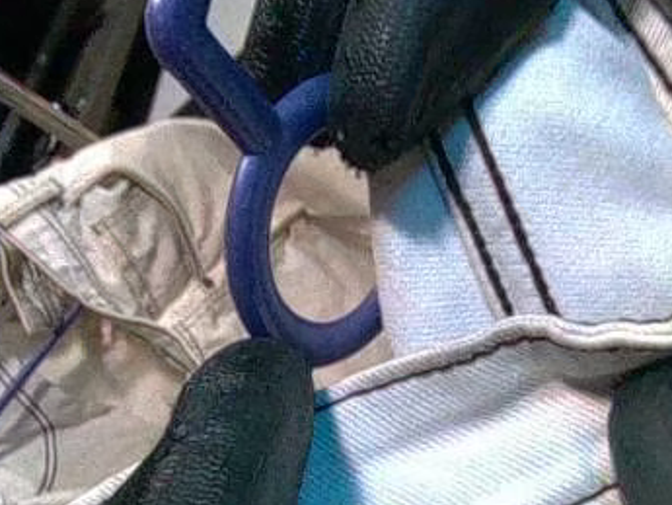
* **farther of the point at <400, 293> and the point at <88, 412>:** The point at <88, 412>
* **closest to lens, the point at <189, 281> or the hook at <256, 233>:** The hook at <256, 233>
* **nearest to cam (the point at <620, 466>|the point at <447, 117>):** The point at <620, 466>
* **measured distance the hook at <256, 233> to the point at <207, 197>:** 0.475m
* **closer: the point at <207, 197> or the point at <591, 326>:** The point at <591, 326>
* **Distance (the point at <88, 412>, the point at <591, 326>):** 0.535m
